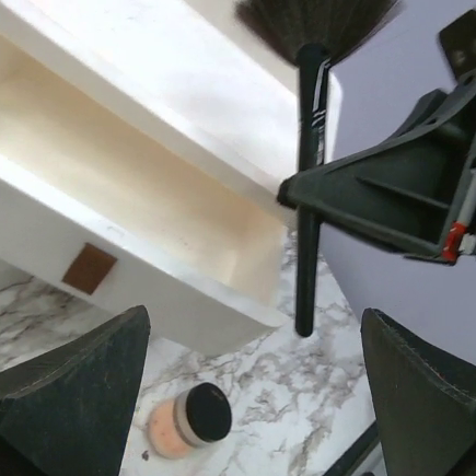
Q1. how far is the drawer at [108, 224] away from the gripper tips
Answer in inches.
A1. About 6 in straight-line.

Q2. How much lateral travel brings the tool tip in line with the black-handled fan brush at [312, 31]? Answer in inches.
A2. That's 1 in to the right.

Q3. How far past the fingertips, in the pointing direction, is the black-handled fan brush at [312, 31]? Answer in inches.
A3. 5 in along the approach axis.

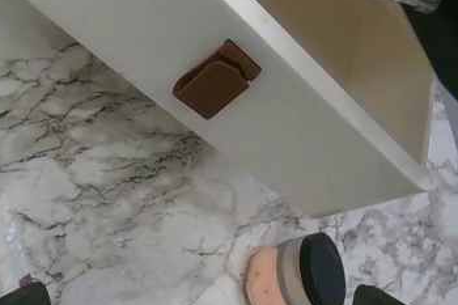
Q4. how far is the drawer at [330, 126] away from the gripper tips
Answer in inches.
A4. About 5 in straight-line.

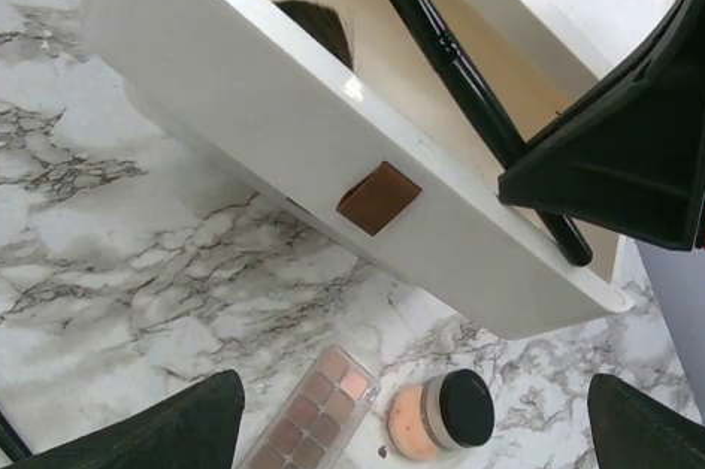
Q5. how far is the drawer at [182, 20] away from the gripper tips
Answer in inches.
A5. About 6 in straight-line.

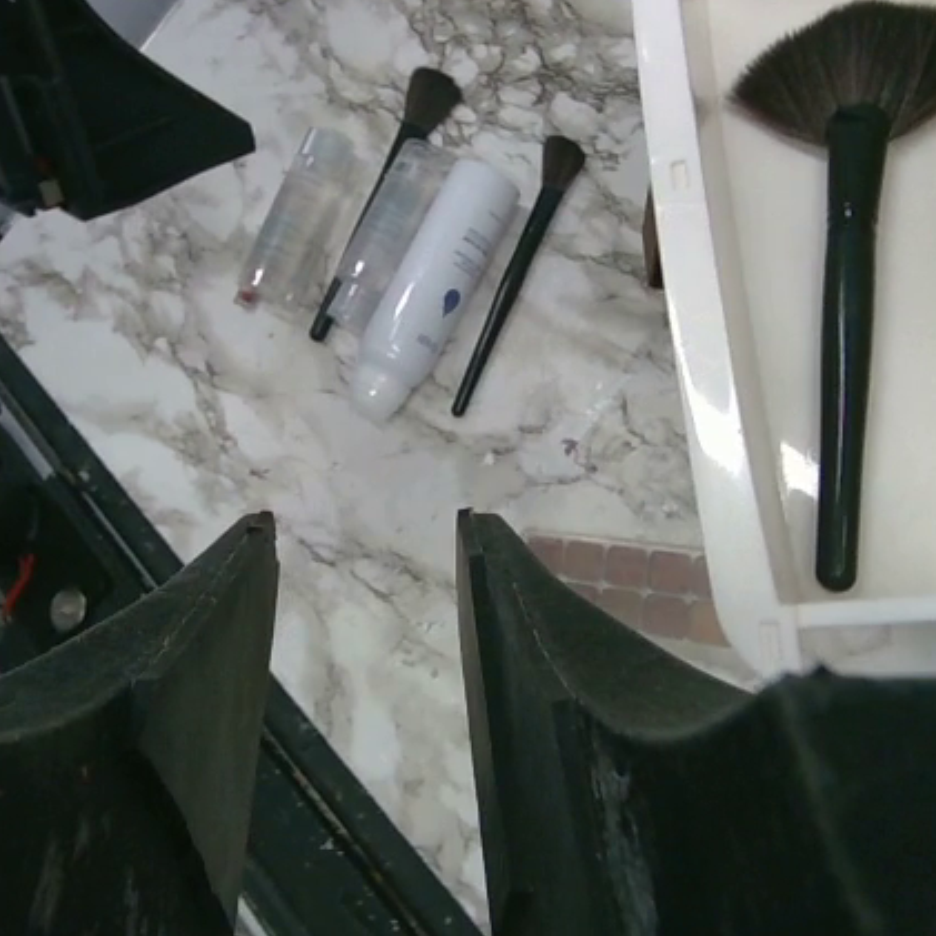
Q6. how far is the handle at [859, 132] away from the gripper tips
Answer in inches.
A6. About 9 in straight-line.

